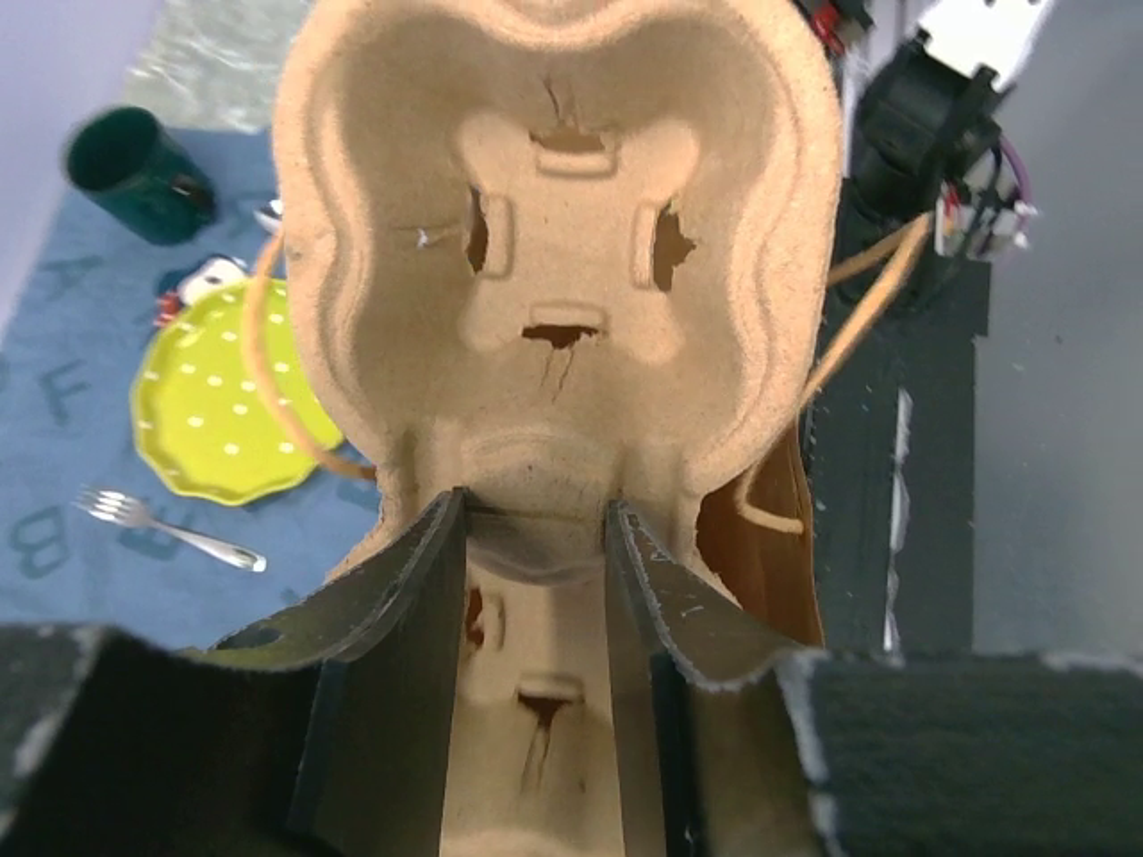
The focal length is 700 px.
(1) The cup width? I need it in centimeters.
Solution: 8.2cm
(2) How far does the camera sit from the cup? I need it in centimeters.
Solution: 61.9cm
